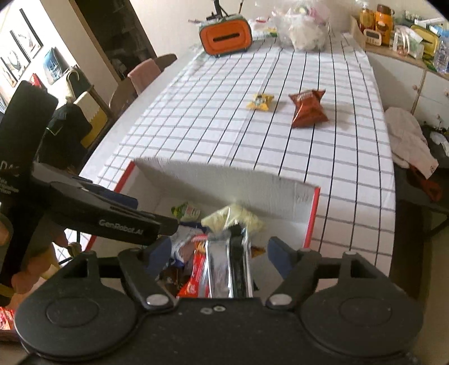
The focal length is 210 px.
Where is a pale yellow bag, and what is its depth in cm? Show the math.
Pixel: (232, 218)
Edge pixels: (205, 217), (262, 221)
Span in pixels = √((262 − 205)² + (221 − 217)²) = 57 px
True span ≈ 8.2 cm
Distance = focal length × true span / span in pixels = 210 × 8.2 / 57 = 30.2 cm
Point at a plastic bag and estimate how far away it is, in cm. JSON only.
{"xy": [303, 28], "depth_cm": 50.1}
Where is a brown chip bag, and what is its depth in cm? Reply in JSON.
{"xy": [307, 107], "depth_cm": 37.1}
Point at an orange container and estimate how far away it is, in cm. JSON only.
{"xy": [225, 37], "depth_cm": 61.6}
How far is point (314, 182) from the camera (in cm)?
32.8
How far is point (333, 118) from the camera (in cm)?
39.1
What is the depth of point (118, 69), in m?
2.796
